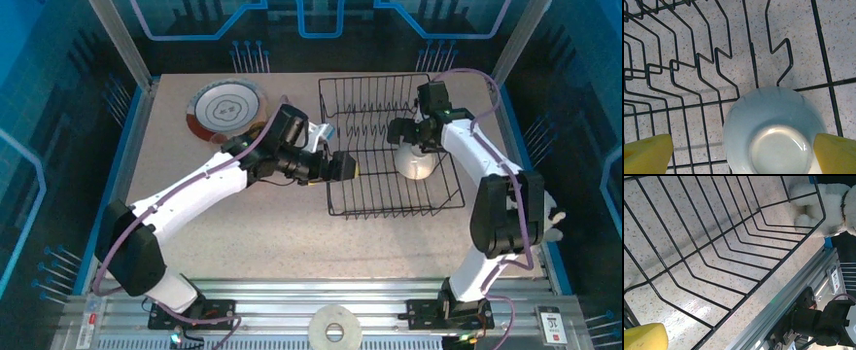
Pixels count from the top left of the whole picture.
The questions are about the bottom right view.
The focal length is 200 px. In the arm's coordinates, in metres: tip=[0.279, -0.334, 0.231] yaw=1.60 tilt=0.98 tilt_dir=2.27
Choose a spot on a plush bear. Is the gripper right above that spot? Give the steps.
Plush bear: pixel (854, 201)
Spot straight below the gripper: (629, 298)
Gap right in the image ≈ 0.339 m
Gap up in the image ≈ 0.178 m
Image right, in the arm's axes = (cos(yaw), sin(yaw)) = (cos(1.60), sin(1.60)) = (-0.029, 1.000)
Image up, in the arm's axes = (-sin(yaw), cos(yaw)) = (-1.000, -0.029)
Move = gap right × image right + gap up × image up = 0.339 × (-0.029, 1.000) + 0.178 × (-1.000, -0.029) = (-0.188, 0.334) m
Target = tip + move = (0.279, -0.334) + (-0.188, 0.334) = (0.091, 0.000) m
Length of the move = √((-0.188)² + 0.334²) = 0.383 m
Lined up (within 0.02 m)? 0.383 ≥ 0.02, so no
